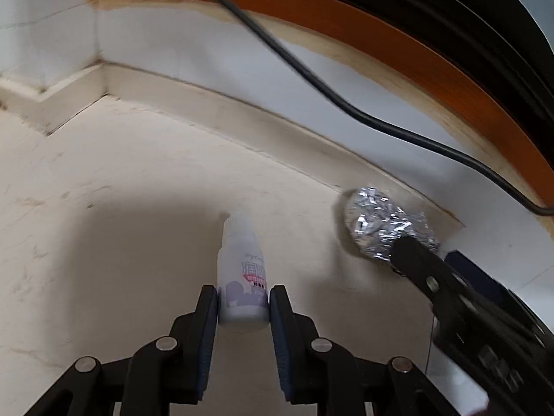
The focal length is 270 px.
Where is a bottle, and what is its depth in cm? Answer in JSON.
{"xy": [243, 312], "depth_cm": 10.8}
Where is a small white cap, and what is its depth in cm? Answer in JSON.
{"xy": [238, 225], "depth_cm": 15.4}
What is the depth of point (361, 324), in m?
0.160
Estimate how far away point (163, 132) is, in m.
0.224
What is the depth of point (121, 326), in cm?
13.5
